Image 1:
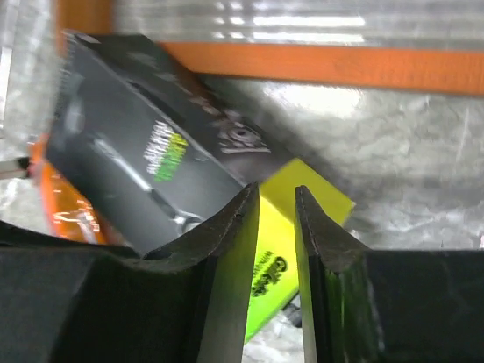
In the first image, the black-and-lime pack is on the left.
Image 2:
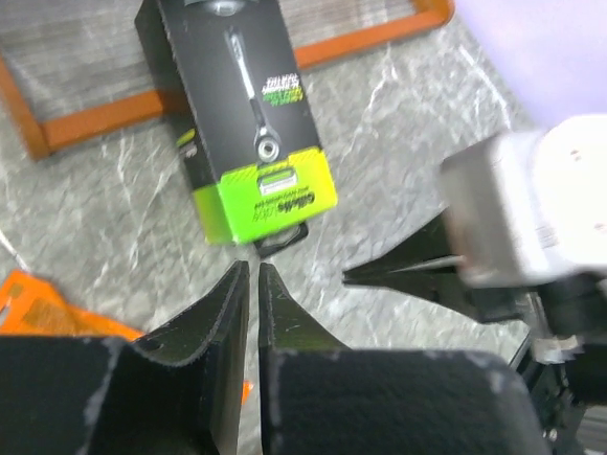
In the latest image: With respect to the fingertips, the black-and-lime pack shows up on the left side of the frame.
